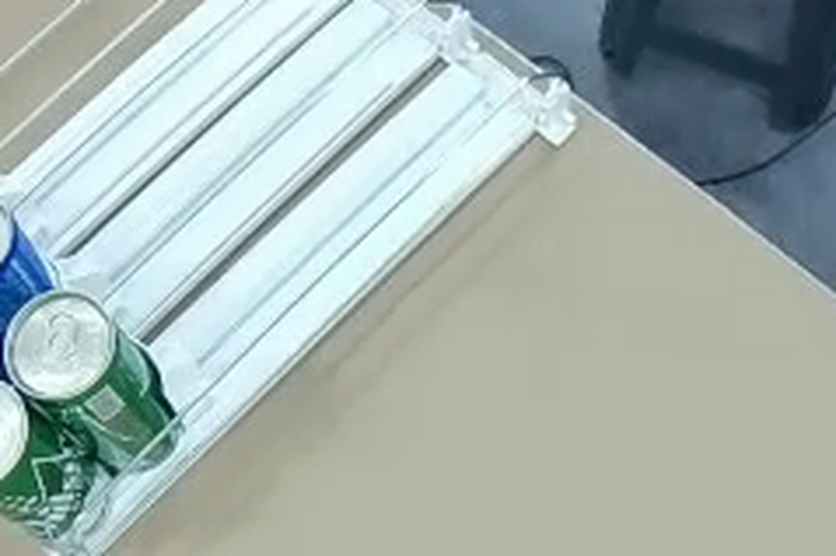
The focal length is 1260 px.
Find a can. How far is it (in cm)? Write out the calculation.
Location: (68, 354)
Endpoints: (61, 421), (131, 338)
Size in the image = sqrt((131 - 61)^2 + (421 - 338)^2) = 109 px
Actual size: about 4.9 cm
Depth = focal length * actual size / size in the image = 1260 * 4.9 / 109 = 56.6 cm
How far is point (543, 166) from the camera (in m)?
0.712
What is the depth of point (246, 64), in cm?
74.7
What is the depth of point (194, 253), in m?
0.698
